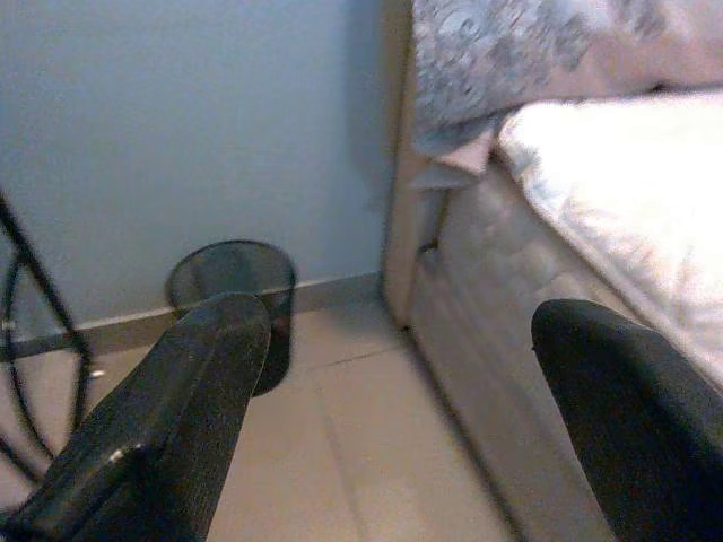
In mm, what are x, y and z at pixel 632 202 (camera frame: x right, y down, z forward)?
(340, -86, 584)

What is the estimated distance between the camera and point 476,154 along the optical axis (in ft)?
2.461

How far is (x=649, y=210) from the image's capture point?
57.0 cm

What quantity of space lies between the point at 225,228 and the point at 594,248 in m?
0.702

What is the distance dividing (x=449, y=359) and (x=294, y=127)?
0.574 metres

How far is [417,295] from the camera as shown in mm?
1078

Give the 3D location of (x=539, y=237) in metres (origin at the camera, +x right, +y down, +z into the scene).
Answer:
(0.250, -0.046, 0.658)

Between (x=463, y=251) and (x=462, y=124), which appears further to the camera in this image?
(x=463, y=251)

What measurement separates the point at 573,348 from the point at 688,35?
93.4 centimetres

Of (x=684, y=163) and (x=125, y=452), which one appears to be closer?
(x=125, y=452)

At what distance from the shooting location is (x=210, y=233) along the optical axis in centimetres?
96.4

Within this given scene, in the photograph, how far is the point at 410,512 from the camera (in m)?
0.855

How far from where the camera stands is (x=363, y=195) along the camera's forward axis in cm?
103.5

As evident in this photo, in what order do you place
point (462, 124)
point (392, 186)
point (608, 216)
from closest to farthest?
point (608, 216), point (462, 124), point (392, 186)

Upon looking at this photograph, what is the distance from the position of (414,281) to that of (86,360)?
0.735 metres

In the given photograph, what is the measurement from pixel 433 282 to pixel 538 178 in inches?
15.01

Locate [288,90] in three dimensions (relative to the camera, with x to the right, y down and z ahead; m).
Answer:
(-0.139, -0.331, 0.851)

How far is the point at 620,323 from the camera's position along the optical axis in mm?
80

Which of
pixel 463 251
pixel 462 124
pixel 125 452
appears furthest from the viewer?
pixel 463 251

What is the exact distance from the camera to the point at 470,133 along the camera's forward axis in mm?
750

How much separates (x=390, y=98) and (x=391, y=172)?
162 mm

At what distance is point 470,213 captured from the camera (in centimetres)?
81.2

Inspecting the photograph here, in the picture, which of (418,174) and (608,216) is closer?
(608,216)
